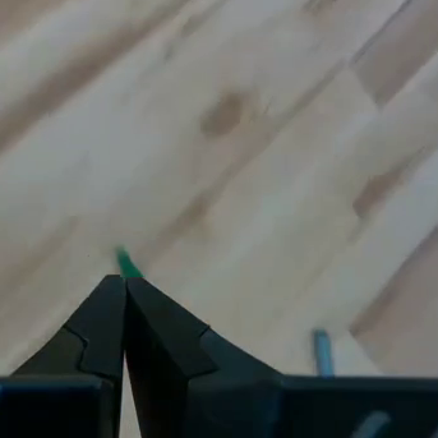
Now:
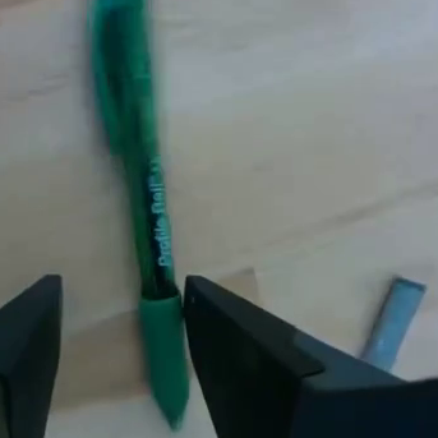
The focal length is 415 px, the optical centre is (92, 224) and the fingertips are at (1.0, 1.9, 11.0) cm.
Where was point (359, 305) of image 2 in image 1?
[302, 349]
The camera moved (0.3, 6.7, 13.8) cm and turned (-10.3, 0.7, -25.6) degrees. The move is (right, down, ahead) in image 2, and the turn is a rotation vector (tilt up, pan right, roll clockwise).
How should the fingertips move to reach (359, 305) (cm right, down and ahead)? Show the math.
In image 1: (302, 349)
Lens distortion: small
Without the rotation = (302, 349) rotated by (10.3, -0.7, 25.6) degrees = (231, 345)
Shift in x = 231 - 359 = -128 px
Pixels from centre = 231 - 92 = 139 px
Depth = (focal length * move right - pixels from centre * move ahead) / shift = (415 * 0.3 - 139 * 13.8) / (-128) = (124.5 - 1918.2) / (-128) = -1793.7 / (-128) = 14.0 cm
Right of the camera = (x - centre x) * depth / focal length = (359 - 92) * 14.0 / 415 = 9.0 cm
Down from the camera = (y - centre y) * depth / focal length = (305 - 224) * 14.0 / 415 = 2.7 cm
From the fingertips = (right, down, depth) - fingertips = (9.0, 2.7, 14.0) - (1.0, 1.9, 11.0) = (8.0, 0.8, 3.0) cm
Is that point where the fingertips would close? no
